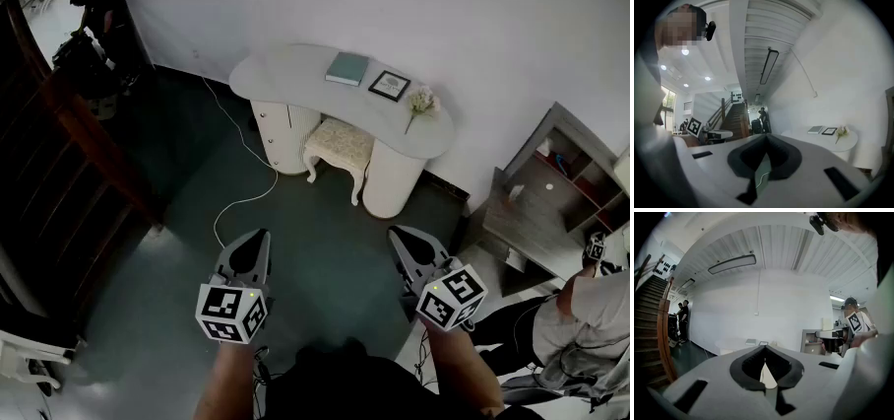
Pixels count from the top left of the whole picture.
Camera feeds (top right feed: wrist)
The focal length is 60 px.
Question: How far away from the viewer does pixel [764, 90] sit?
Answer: 341.1 cm

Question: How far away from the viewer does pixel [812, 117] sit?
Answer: 99.7 cm

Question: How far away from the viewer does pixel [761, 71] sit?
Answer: 197.1 cm

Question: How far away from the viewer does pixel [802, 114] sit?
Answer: 124.4 cm

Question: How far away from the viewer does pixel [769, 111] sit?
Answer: 354.1 cm

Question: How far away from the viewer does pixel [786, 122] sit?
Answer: 191.9 cm

